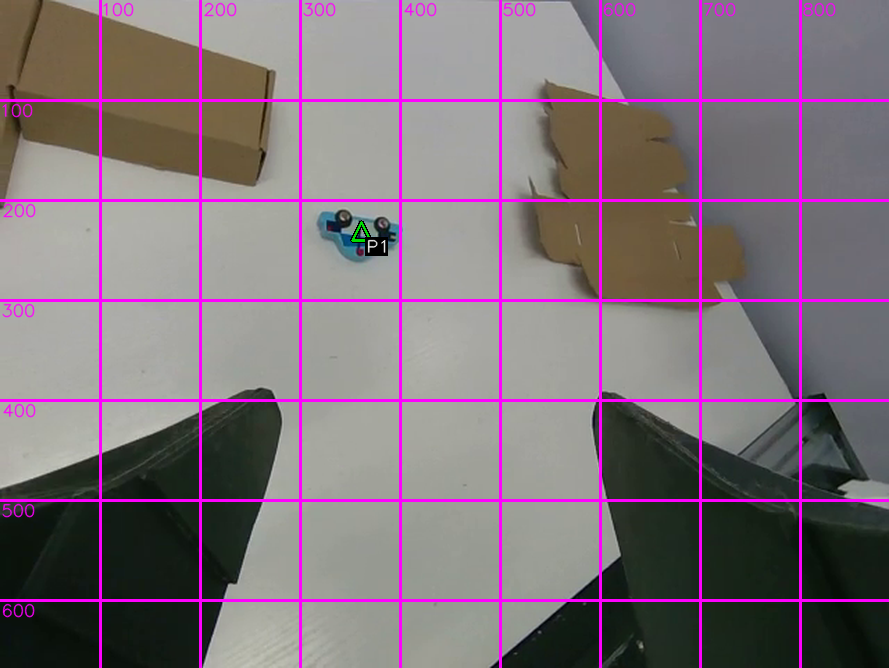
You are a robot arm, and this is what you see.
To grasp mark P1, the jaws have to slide left.
